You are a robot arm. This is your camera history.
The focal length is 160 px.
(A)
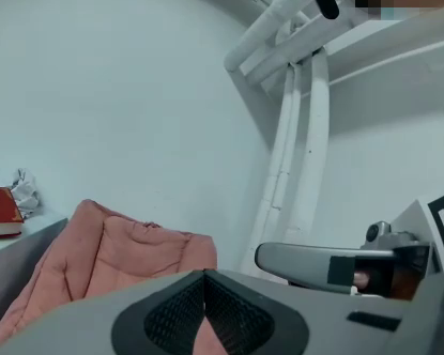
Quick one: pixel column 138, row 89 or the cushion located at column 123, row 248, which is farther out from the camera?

pixel column 138, row 89

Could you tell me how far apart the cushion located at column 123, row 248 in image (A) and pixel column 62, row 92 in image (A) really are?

around 33.8 inches

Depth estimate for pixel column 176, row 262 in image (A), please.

around 24.8 inches

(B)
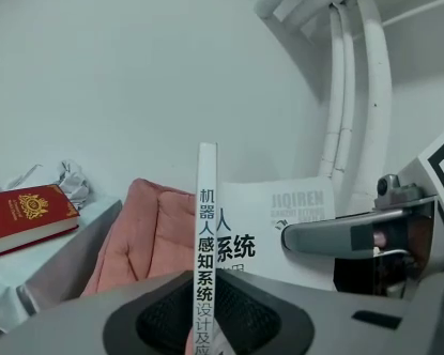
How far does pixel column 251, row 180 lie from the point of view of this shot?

around 33.8 inches

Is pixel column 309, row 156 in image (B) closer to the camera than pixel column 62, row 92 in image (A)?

no

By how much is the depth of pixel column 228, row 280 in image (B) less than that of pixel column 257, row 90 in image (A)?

44.6 inches

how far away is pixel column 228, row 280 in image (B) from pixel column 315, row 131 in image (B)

around 43.5 inches

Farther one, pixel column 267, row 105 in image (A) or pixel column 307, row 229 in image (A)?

pixel column 267, row 105 in image (A)

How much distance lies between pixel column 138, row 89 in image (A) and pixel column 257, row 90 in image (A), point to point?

around 34.8 inches

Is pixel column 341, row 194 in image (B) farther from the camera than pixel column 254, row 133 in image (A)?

no

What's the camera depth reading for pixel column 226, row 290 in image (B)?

around 3.1 inches

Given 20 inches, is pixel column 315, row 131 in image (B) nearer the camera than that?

no

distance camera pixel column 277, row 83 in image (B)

around 32.8 inches

